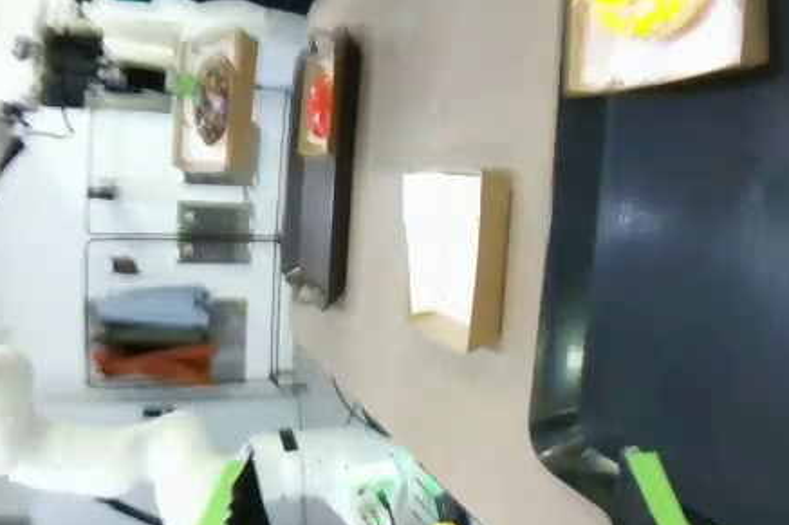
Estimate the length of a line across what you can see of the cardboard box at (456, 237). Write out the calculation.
Real span ≈ 14.5 cm
Endpoints: (456, 172), (456, 350)
Span in the image = 350 - 172 = 178 px
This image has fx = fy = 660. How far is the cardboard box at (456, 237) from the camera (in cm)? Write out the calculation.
Distance from the camera = focal length × real span / span in the image = 660 × 14.5 / 178 = 53.8 cm
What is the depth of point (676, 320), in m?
0.34
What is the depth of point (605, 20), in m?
0.33
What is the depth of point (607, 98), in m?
0.38
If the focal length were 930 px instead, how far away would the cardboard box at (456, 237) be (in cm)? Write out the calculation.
Distance from the camera = focal length × real span / span in the image = 930 × 14.5 / 178 = 75.8 cm
